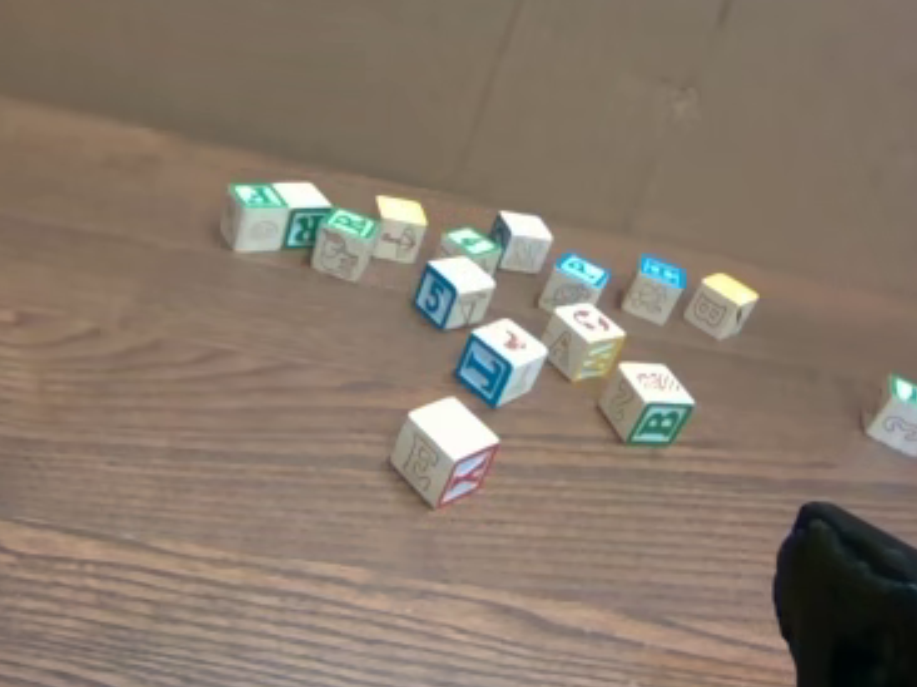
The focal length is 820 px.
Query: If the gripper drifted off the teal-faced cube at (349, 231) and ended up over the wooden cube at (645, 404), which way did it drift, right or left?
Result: right
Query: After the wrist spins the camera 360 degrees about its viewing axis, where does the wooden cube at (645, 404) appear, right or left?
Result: right
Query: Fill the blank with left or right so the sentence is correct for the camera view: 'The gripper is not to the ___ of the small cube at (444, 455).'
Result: right
